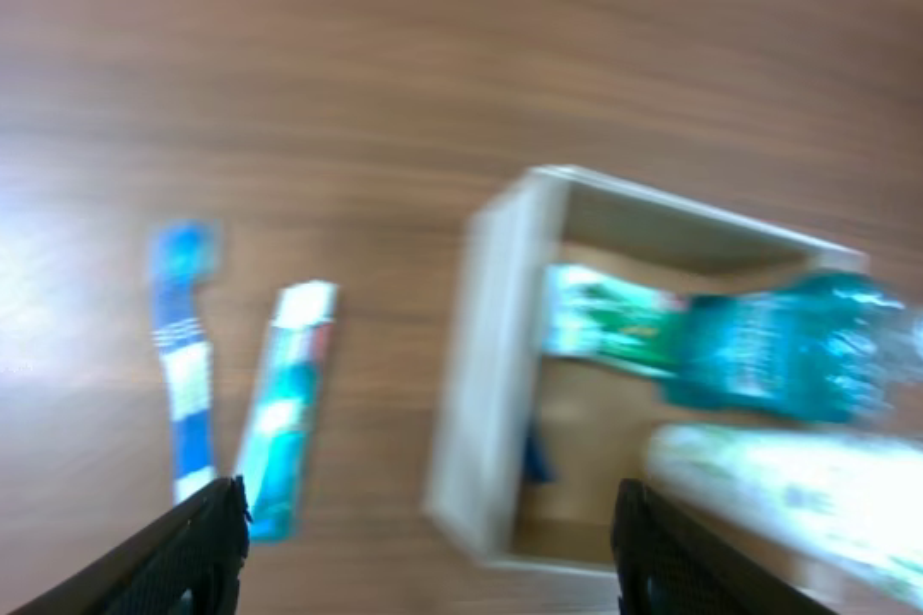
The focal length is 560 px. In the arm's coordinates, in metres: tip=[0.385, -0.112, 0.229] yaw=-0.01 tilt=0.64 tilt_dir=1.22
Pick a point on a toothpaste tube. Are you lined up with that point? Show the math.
Toothpaste tube: at (288, 410)
Where the gripper would land if it went straight down: (329, 421)
Offset right in the image ≈ -0.024 m
Offset up in the image ≈ 0.007 m
Image right, in the arm's axes = (cos(yaw), sin(yaw)) = (cos(-0.01), sin(-0.01)) = (1.000, -0.010)
Image up, in the arm's axes = (-sin(yaw), cos(yaw)) = (0.010, 1.000)
Move = offset right × image right + offset up × image up = -0.024 × (1.000, -0.010) + 0.007 × (0.010, 1.000) = (-0.024, 0.007) m
New position = tip + move = (0.385, -0.112) + (-0.024, 0.007) = (0.361, -0.105) m
Distance to move = √((-0.024)² + 0.007²) = 0.025 m
Lined up (within 0.02 m)? 0.025 ≥ 0.02, so no
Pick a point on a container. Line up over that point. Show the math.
Container: at (484, 376)
Where the gripper would land if it went straight down: (329, 421)
Offset right in the image ≈ 0.070 m
Offset up in the image ≈ 0.027 m
Image right, in the arm's axes = (cos(yaw), sin(yaw)) = (cos(-0.01), sin(-0.01)) = (1.000, -0.010)
Image up, in the arm's axes = (-sin(yaw), cos(yaw)) = (0.010, 1.000)
Move = offset right × image right + offset up × image up = 0.070 × (1.000, -0.010) + 0.027 × (0.010, 1.000) = (0.070, 0.026) m
New position = tip + move = (0.385, -0.112) + (0.070, 0.026) = (0.455, -0.086) m
Distance to move = √(0.070² + 0.026²) = 0.075 m
Lined up already (within 0.02 m)? 0.075 ≥ 0.02, so no
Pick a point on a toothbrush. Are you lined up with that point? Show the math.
Toothbrush: at (185, 366)
Where the gripper would land if it went straight down: (329, 421)
Offset right in the image ≈ -0.081 m
Offset up in the image ≈ 0.031 m
Image right, in the arm's axes = (cos(yaw), sin(yaw)) = (cos(-0.01), sin(-0.01)) = (1.000, -0.010)
Image up, in the arm's axes = (-sin(yaw), cos(yaw)) = (0.010, 1.000)
Move = offset right × image right + offset up × image up = -0.081 × (1.000, -0.010) + 0.031 × (0.010, 1.000) = (-0.081, 0.032) m
New position = tip + move = (0.385, -0.112) + (-0.081, 0.032) = (0.304, -0.080) m
Distance to move = √((-0.081)² + 0.032²) = 0.087 m
Lined up (within 0.02 m)? 0.087 ≥ 0.02, so no
